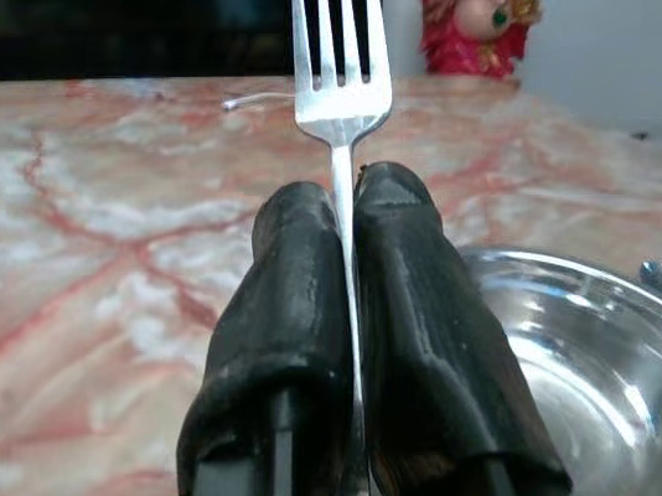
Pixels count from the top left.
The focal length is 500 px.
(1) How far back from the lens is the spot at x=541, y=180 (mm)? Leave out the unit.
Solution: 479
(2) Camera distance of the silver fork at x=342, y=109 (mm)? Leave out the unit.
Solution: 111
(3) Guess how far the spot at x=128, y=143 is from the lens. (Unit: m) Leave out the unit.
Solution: 0.514
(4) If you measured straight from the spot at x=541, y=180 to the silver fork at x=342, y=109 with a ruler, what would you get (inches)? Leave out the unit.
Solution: 16.5
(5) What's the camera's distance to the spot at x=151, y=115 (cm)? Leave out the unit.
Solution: 60.4
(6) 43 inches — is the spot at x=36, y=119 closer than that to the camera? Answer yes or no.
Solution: yes
